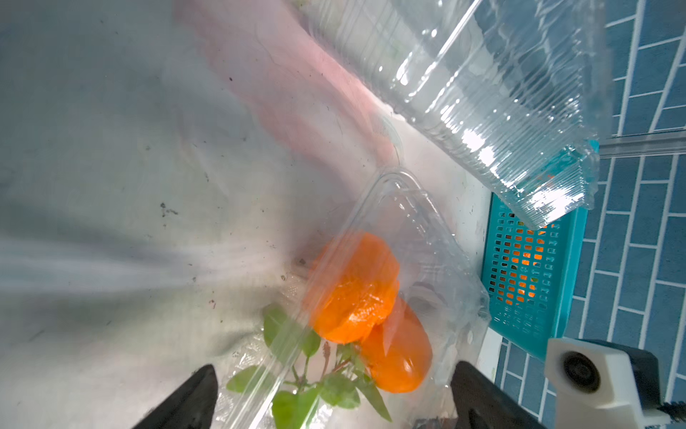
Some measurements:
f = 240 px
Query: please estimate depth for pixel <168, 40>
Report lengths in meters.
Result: 0.101 meters
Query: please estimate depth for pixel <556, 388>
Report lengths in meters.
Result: 0.135 meters
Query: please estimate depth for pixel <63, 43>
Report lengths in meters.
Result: 0.083 meters
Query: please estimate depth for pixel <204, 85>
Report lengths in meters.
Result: 0.112 meters
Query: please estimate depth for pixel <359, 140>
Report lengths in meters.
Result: 0.182 meters
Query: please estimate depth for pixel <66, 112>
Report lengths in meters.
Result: 0.085 meters
